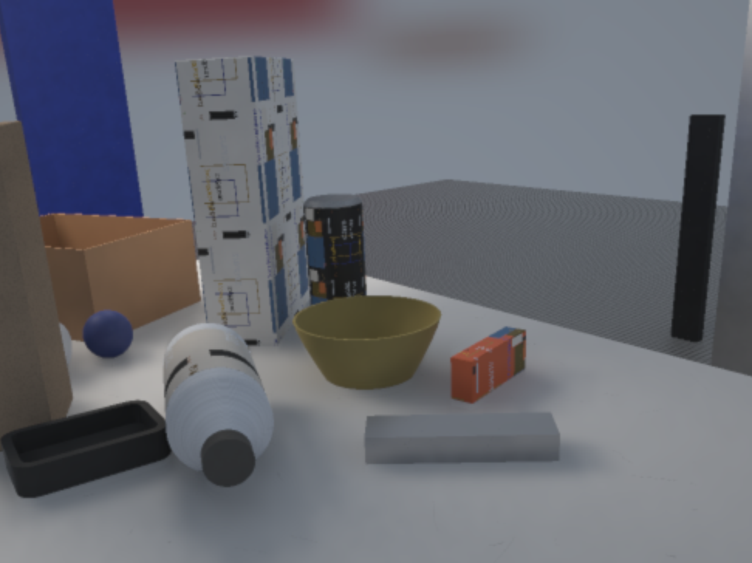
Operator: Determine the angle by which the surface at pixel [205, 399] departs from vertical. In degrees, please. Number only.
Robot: 54
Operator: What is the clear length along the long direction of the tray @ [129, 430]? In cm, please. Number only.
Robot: 9
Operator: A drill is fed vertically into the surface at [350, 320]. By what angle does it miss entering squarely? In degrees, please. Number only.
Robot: 66
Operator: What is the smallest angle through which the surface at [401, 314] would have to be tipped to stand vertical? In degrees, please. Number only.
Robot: 23
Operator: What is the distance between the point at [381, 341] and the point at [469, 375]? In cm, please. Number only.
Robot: 7
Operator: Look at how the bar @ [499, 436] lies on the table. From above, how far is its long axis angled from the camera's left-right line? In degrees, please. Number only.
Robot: 2
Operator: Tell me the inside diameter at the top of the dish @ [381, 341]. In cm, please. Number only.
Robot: 12
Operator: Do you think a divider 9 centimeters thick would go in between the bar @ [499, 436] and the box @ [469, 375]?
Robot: no
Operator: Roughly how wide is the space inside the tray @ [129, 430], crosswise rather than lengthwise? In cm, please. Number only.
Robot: 5
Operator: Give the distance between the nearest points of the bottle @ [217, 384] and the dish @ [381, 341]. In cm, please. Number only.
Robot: 4
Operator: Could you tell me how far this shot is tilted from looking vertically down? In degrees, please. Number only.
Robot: 75
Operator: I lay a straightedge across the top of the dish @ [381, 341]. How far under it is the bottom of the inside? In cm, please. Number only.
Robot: 4
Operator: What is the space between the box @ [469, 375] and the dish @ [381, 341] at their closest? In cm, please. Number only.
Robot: 3
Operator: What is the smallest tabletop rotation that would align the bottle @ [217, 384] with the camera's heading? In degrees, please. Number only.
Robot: 15
